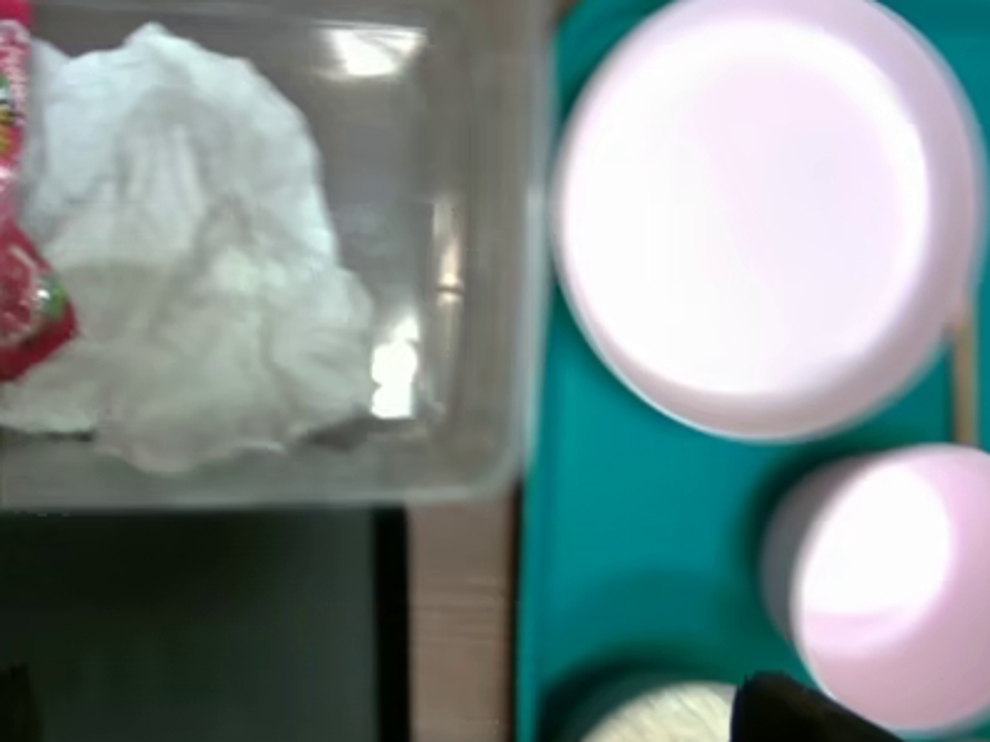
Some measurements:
**If a marble started at the small white bowl near (770,179) and rolled straight toward the right edge of the photo, would it cross the photo's centre line?**
no

**Would a gripper starting at the left edge of the image have more or less risk of hitting the small white bowl near (770,179) than one at the right edge?**
less

